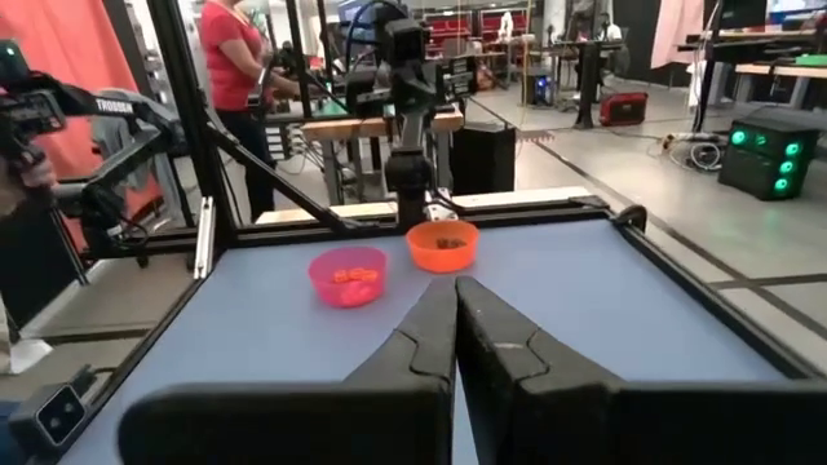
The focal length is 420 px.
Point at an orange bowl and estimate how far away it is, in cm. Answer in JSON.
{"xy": [441, 239], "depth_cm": 72.6}
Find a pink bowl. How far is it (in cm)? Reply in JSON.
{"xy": [345, 270], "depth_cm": 66.3}
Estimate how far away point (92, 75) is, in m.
2.573
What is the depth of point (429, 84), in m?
0.534
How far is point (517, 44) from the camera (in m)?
5.288
